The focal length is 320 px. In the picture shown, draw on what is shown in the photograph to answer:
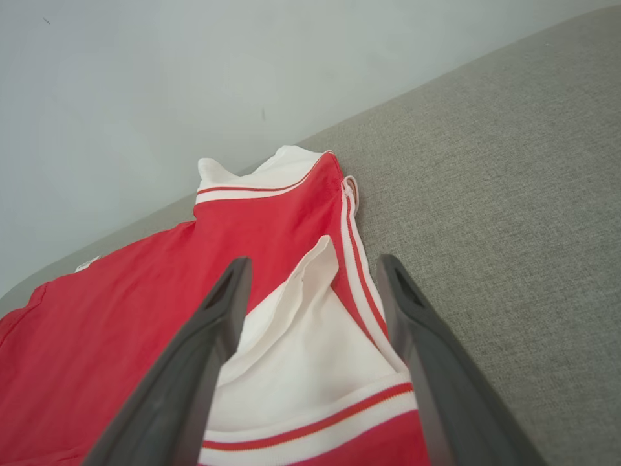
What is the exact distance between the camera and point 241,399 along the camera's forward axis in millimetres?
153

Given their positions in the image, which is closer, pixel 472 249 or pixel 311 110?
pixel 472 249

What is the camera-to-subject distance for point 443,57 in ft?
1.374

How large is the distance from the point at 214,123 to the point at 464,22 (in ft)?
1.214

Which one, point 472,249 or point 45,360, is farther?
point 45,360

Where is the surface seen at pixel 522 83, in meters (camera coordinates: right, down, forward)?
(0.164, -0.116, 0.235)

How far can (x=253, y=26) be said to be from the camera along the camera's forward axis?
15.55 inches

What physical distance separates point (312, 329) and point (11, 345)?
347 millimetres

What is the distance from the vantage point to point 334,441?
126 millimetres

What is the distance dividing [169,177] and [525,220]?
540 mm

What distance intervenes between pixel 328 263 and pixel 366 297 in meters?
0.030

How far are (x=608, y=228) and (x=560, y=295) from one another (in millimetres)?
44

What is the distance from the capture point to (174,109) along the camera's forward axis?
0.471 meters

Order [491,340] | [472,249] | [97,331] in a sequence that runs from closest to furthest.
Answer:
[491,340] → [472,249] → [97,331]

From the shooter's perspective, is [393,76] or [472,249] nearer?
[472,249]

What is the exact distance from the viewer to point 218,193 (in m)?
0.291

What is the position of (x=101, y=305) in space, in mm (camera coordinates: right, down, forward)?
(-188, 65, 291)

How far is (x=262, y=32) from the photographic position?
1.310 ft

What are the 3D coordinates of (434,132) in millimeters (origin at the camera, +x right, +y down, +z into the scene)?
(95, -77, 238)

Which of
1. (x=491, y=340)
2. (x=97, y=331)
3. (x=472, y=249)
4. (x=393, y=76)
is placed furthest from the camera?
(x=393, y=76)

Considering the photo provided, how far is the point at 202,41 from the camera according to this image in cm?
40.6

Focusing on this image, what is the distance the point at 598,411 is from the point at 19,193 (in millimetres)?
792

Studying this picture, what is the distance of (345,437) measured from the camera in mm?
125
